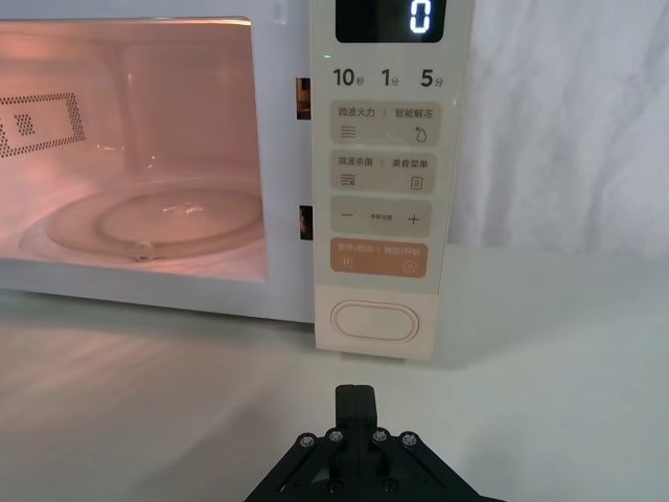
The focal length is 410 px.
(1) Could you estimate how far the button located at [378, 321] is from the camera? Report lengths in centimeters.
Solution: ~26.9 cm.
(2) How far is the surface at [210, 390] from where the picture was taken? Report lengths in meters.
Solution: ~0.269 m.
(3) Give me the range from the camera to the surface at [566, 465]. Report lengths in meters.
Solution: ~0.222 m.
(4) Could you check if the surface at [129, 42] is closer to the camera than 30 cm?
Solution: No.
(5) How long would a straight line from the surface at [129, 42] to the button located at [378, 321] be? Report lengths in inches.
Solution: ~18.7 in.
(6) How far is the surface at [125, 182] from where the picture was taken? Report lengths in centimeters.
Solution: ~53.3 cm.
